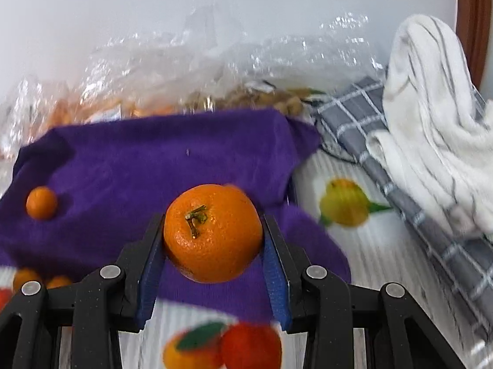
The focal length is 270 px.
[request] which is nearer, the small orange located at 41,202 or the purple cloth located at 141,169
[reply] That's the small orange.
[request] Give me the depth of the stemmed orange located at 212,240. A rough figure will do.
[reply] 9 cm, roughly.
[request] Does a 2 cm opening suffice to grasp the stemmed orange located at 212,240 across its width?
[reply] No
